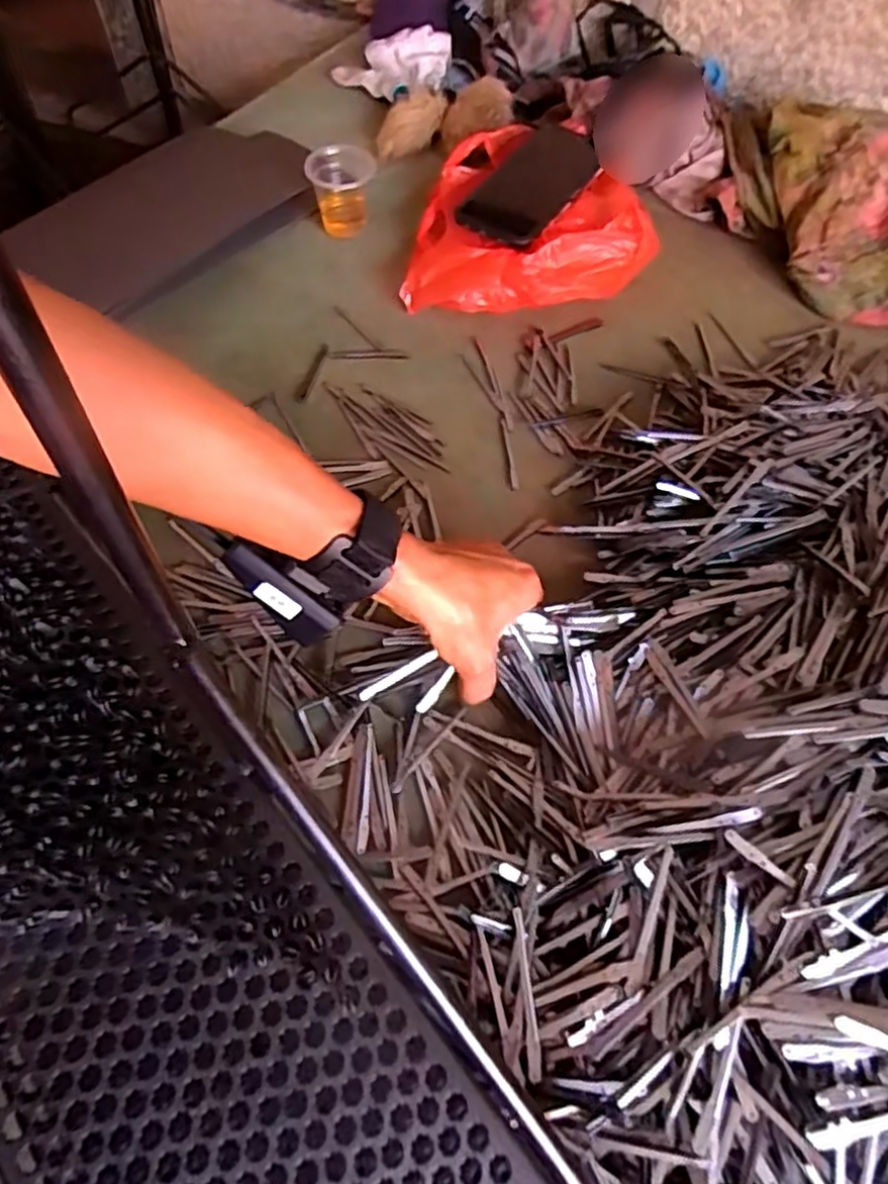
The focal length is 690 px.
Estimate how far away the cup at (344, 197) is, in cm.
65.5
